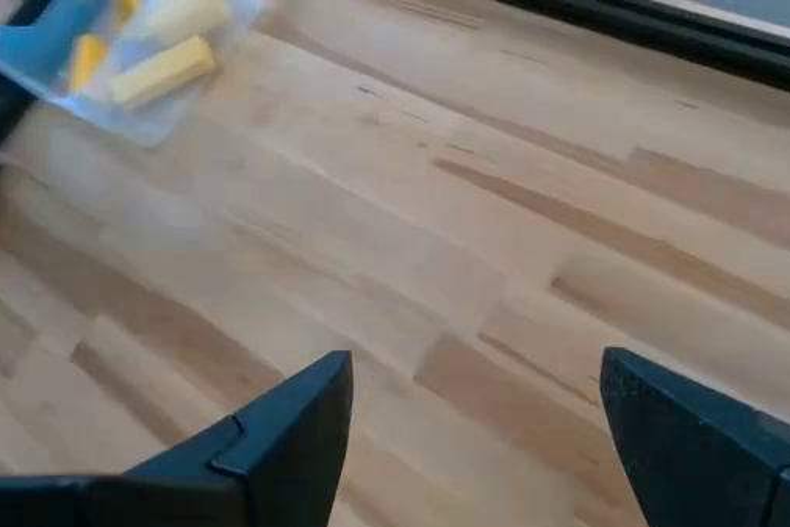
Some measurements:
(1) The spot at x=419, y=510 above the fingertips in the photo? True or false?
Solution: False.
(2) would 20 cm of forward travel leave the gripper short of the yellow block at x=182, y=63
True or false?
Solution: True
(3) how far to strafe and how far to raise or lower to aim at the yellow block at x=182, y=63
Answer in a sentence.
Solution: The move is 22.9 cm to the left and 8.0 cm up.
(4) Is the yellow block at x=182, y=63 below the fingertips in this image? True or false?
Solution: False.
